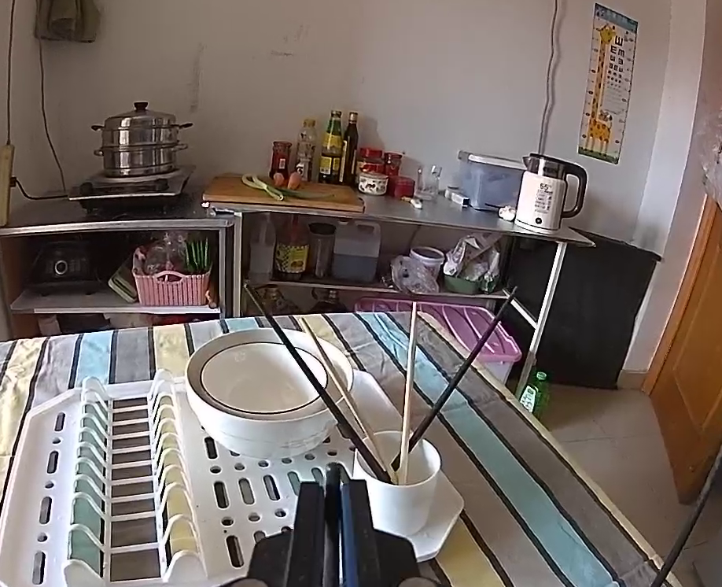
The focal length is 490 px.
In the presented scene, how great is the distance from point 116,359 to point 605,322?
1.962 meters

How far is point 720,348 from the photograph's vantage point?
4.785 feet

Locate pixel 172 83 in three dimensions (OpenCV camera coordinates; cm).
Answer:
(-63.4, -75.7, 149.4)

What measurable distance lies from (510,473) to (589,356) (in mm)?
1771

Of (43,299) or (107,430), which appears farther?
(43,299)

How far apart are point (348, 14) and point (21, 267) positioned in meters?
1.374

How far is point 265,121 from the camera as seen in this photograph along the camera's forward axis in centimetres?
160.9

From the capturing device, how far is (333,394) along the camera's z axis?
421 millimetres

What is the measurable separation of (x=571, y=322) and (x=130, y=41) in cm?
202.0

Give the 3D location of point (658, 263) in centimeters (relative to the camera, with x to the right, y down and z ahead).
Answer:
(132.1, -17.9, 186.5)

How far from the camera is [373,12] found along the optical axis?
1526mm

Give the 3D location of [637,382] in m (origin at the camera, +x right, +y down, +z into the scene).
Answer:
(1.377, 0.385, 2.093)

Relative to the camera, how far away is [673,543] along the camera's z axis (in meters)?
1.198

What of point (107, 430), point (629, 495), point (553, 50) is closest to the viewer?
point (107, 430)

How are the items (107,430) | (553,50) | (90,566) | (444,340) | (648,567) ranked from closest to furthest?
(90,566) < (648,567) < (107,430) < (444,340) < (553,50)

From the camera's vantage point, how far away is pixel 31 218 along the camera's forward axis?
1.178 m

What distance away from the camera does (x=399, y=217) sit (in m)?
1.343

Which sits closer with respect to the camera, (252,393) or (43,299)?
(252,393)

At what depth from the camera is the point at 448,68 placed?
1.639 m

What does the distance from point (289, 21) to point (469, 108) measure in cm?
72.0

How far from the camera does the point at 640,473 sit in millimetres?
1519

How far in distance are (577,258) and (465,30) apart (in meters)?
0.981
